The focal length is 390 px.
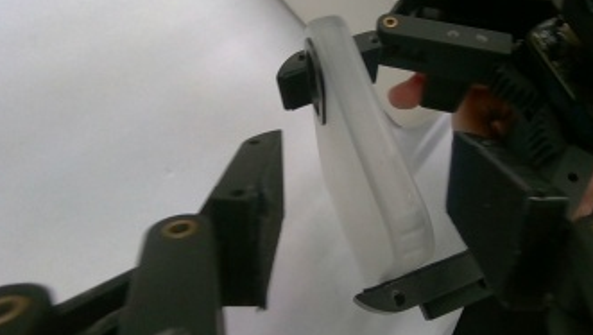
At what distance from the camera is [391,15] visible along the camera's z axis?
14.6 cm

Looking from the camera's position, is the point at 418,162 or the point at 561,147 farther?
the point at 418,162

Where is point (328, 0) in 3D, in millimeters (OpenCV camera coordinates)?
(27, -140, 320)

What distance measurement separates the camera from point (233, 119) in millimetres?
300

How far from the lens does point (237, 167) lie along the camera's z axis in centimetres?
9.1

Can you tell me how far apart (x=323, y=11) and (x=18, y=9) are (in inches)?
8.54

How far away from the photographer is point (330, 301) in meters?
0.28

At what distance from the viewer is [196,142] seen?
0.28 meters

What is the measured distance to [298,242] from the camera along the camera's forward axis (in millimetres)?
287

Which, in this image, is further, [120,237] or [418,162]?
[418,162]

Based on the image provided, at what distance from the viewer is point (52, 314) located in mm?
62

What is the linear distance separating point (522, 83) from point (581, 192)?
4.4 centimetres

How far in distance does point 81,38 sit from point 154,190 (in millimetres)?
118

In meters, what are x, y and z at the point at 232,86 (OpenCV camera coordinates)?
(-0.050, -0.063, 0.309)

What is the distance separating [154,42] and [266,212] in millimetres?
253

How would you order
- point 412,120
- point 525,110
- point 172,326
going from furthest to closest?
1. point 412,120
2. point 525,110
3. point 172,326

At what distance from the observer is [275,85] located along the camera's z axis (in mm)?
325
